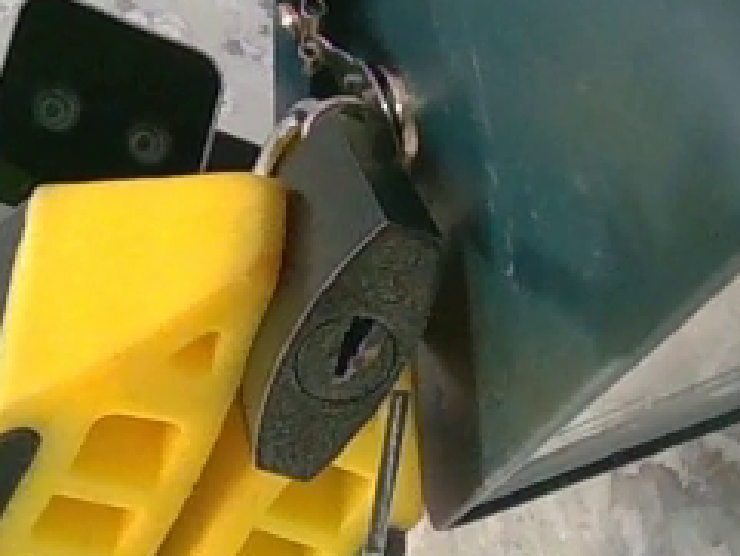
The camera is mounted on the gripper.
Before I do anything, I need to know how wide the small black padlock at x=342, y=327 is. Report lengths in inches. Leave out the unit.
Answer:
0.6
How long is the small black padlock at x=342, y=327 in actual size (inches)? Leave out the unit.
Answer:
1.5
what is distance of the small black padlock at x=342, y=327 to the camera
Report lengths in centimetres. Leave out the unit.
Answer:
12.2
